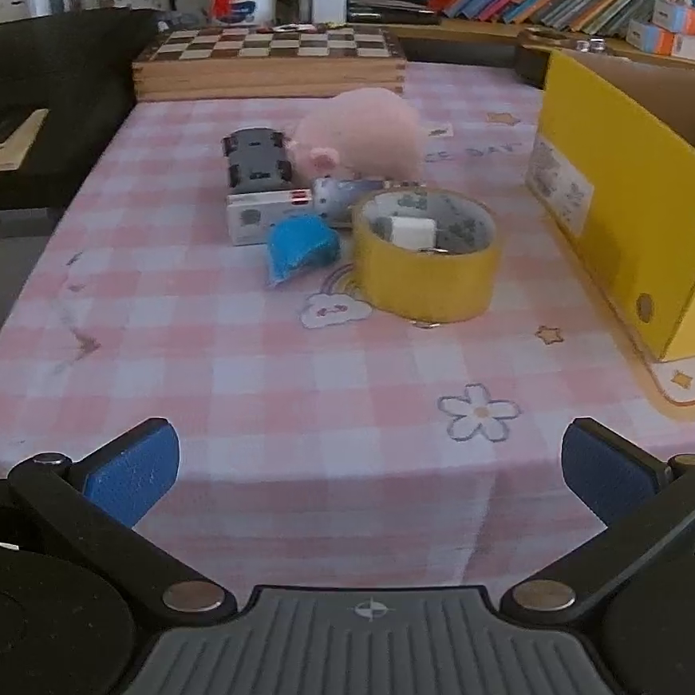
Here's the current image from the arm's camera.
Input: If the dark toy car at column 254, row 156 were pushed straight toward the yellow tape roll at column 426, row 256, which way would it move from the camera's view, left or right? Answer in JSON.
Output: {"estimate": "right"}
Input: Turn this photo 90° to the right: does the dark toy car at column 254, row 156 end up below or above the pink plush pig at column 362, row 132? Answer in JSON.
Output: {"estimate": "above"}
